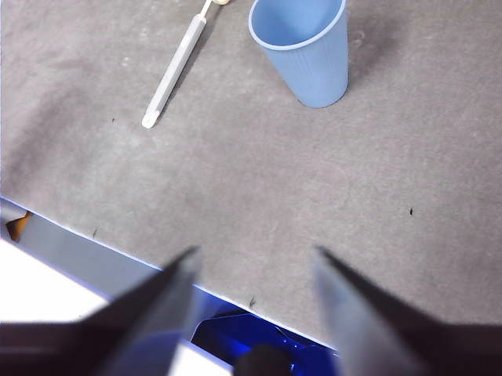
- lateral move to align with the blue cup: 0.05 m to the right.
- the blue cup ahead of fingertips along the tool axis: 0.18 m.
